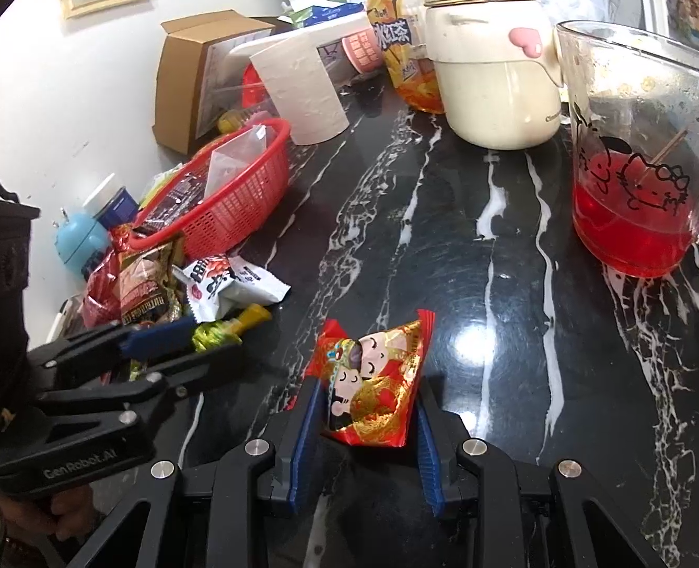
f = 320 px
1. For this image, determine the depth of the surface at (x=315, y=557). In metres, please.
0.095
2. Tell me how far into the scene the surface at (x=385, y=195) sits, measured from the camera. In metres, please.
0.226
3. Depth to the surface at (x=400, y=100), please. In metres, please.
0.356
